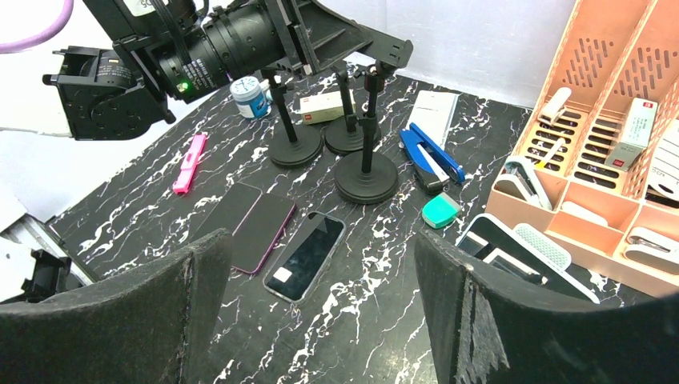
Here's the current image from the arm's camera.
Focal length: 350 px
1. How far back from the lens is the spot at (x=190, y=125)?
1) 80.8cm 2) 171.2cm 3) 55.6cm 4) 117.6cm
1) 80.8cm
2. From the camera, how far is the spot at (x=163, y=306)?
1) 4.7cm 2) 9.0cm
2) 9.0cm
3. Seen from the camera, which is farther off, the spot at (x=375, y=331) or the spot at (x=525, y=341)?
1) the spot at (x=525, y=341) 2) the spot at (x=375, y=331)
2) the spot at (x=375, y=331)
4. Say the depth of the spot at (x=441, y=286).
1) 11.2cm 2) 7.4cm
1) 11.2cm
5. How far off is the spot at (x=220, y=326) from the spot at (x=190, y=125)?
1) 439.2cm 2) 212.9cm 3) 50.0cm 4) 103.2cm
3) 50.0cm
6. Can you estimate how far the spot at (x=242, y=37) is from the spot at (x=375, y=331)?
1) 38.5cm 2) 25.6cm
1) 38.5cm
